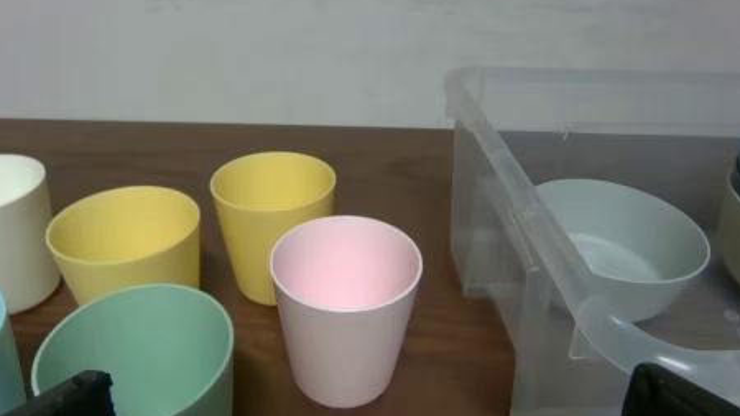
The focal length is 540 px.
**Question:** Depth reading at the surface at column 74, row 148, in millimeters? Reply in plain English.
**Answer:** The camera is 530 mm from the surface at column 74, row 148.

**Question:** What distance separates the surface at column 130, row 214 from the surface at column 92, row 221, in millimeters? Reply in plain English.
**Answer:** Around 21 mm.

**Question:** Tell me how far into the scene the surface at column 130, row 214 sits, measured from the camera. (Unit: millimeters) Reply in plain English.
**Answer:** It's about 317 mm away.

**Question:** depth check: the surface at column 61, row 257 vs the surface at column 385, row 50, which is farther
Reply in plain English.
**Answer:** The surface at column 385, row 50, I'd say.

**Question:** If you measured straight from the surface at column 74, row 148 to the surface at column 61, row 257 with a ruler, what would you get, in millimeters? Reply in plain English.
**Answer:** Straight line: 324 mm.

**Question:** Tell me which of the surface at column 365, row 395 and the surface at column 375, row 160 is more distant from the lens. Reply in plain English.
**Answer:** The surface at column 375, row 160 is the farther one.

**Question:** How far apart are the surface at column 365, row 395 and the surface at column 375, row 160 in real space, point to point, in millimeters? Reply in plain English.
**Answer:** ~294 mm

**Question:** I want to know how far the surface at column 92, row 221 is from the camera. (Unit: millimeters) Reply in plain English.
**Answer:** Looks like 304 mm.

